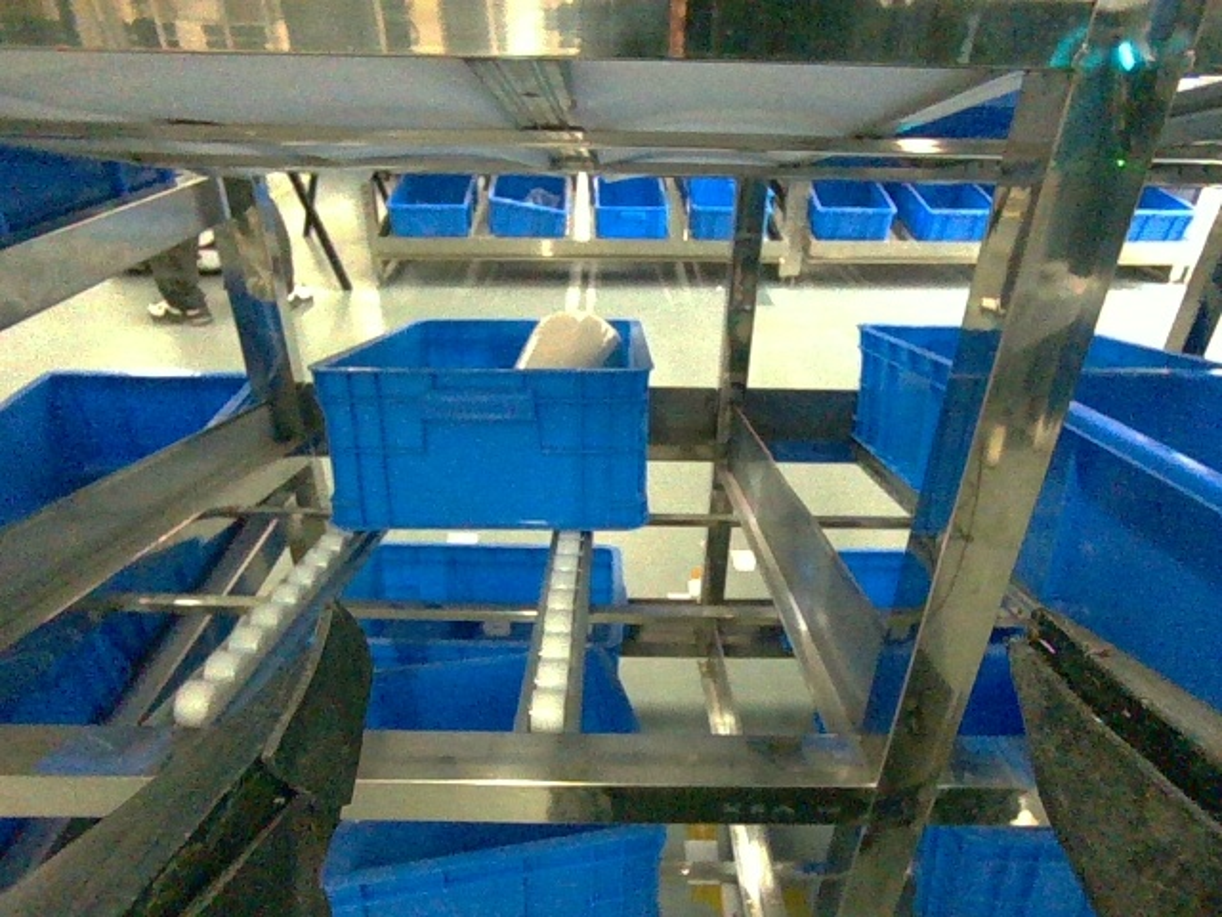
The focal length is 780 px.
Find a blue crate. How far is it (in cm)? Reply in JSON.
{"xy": [451, 438], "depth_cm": 73.4}
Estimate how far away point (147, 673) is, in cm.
89.2
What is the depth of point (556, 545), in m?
0.78
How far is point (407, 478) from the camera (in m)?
0.75
